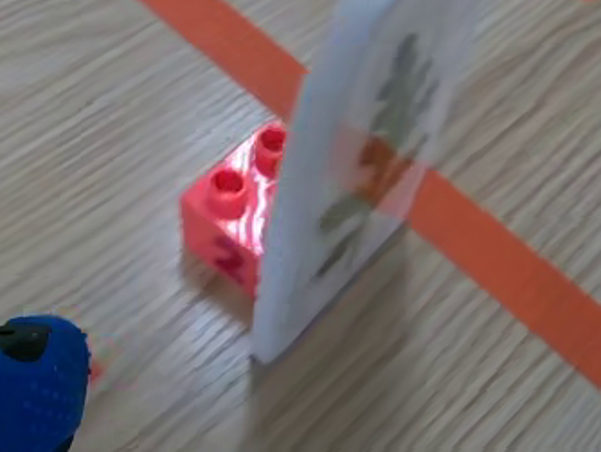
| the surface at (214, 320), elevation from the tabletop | 0mm |
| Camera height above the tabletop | 147mm |
